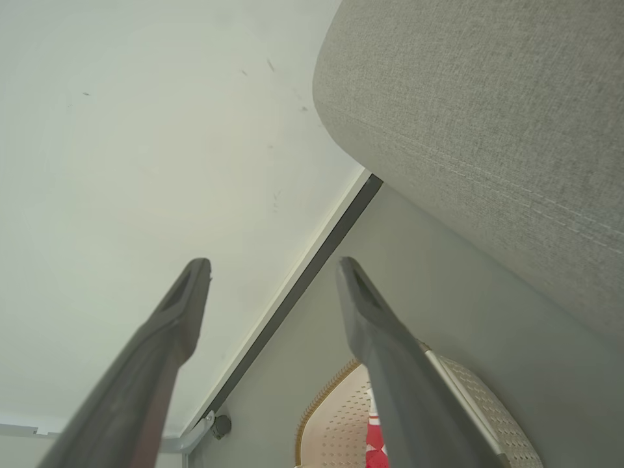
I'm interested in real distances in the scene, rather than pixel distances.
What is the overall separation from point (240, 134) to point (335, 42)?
268 millimetres

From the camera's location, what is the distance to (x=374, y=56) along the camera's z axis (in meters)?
0.298

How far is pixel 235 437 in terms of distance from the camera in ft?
2.861

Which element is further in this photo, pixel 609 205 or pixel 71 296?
pixel 71 296

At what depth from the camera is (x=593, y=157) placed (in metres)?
0.146

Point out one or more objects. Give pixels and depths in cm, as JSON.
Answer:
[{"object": "seat", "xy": [518, 130], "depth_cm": 17.7}]

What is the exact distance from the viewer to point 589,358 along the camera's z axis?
0.367 m

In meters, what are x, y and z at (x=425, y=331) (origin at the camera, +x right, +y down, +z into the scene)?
(0.195, 0.168, 0.546)

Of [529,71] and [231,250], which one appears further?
[231,250]

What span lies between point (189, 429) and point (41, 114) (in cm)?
102.1

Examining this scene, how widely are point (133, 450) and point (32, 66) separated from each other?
62.6cm

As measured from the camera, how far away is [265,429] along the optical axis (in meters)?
0.779

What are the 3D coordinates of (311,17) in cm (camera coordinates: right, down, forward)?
(-0.3, -35.1, 52.9)

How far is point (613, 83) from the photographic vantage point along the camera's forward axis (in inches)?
5.49

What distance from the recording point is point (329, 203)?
721 millimetres

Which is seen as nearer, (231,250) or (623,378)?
(623,378)

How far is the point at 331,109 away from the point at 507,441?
0.428 m

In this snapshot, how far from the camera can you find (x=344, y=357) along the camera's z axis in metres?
0.659
